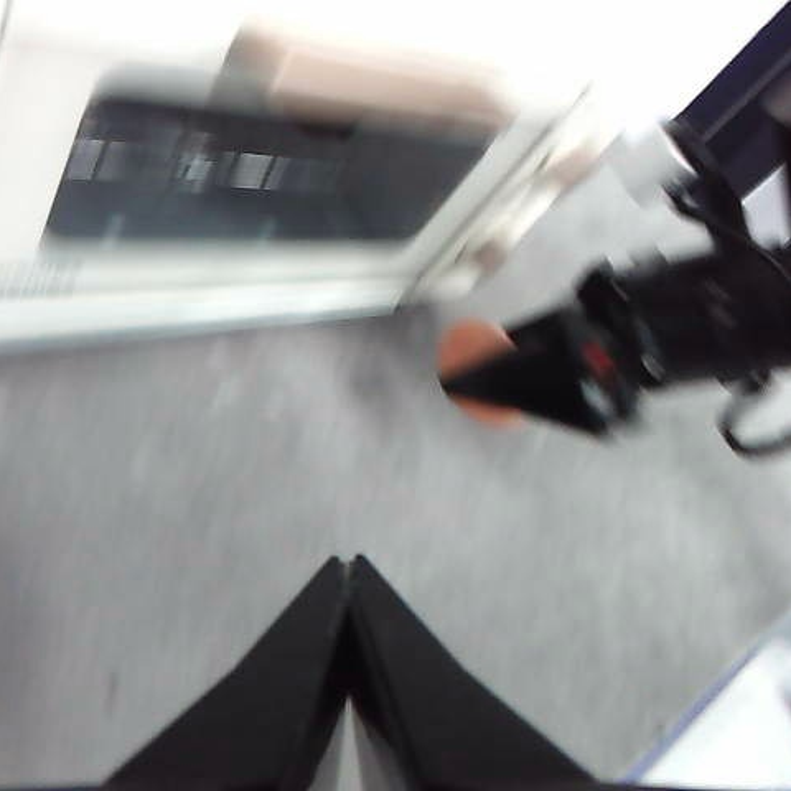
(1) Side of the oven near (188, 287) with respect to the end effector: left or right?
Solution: left
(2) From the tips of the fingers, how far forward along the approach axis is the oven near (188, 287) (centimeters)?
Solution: 28 centimeters
